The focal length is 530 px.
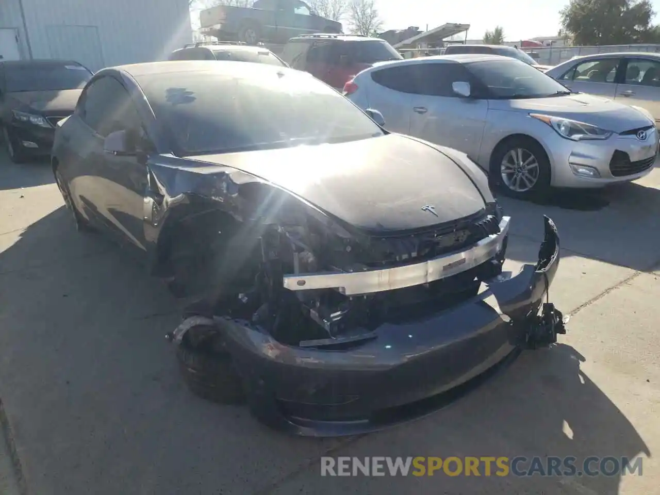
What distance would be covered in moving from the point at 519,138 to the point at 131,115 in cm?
438

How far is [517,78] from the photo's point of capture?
6.73 meters

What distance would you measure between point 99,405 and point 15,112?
23.2 ft

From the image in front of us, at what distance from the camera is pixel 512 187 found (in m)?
6.29

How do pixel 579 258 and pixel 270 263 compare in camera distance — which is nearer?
pixel 270 263

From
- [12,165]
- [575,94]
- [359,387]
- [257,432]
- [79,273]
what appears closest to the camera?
[359,387]

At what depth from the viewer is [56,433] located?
260cm

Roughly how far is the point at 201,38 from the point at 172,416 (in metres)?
23.4

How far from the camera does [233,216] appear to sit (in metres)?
2.55

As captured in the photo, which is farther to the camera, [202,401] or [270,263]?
[202,401]

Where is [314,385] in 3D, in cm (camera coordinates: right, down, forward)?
(-6, 57, 216)

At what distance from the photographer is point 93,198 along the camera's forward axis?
421cm

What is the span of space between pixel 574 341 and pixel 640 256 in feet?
5.92

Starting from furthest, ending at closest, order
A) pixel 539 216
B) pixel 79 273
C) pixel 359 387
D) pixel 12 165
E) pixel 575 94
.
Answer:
pixel 12 165
pixel 575 94
pixel 539 216
pixel 79 273
pixel 359 387

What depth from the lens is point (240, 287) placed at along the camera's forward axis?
2.53m

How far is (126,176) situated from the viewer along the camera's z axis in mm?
3486

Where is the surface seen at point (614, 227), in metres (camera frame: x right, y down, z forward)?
(2.85, -0.20, 5.28)

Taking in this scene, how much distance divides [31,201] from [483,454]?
6.17 m

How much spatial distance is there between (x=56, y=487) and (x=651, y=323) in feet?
11.7

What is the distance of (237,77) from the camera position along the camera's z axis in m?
3.78

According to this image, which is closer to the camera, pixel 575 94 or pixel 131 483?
pixel 131 483

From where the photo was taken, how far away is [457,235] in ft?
8.31

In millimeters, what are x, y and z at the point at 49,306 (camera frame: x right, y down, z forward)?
(-2044, 431, 3850)
